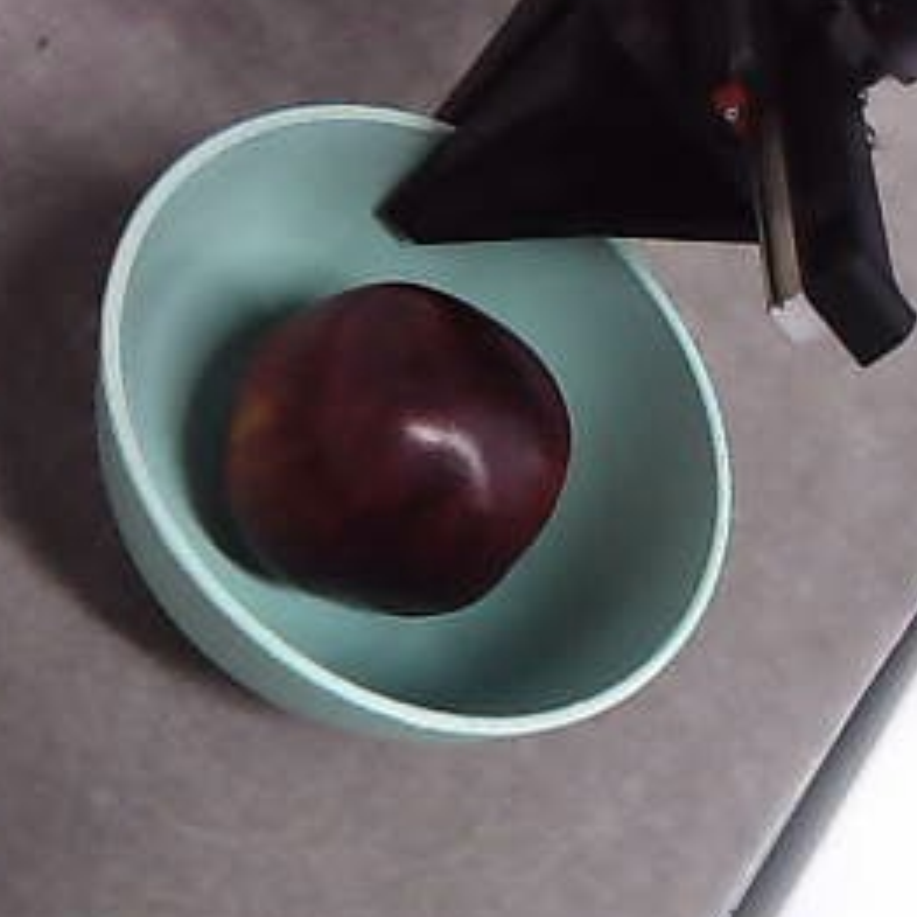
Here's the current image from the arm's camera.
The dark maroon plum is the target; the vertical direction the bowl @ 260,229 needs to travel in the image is down.
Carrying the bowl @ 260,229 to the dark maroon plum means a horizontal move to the right in the frame.
